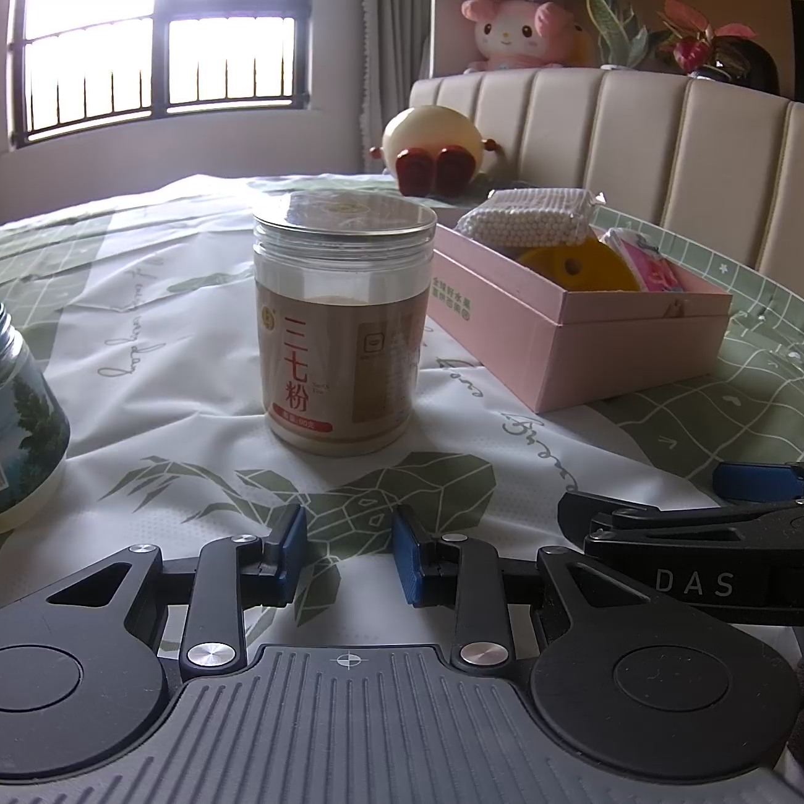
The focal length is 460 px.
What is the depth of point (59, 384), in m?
0.23
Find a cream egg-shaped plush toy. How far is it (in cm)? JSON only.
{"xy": [433, 149], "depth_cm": 82.2}
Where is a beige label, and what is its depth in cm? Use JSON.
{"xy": [342, 322], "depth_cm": 15.4}
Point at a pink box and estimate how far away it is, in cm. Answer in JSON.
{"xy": [592, 333], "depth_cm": 19.9}
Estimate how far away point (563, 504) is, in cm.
15.3
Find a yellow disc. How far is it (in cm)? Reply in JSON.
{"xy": [581, 262], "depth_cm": 26.4}
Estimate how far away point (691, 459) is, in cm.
18.5
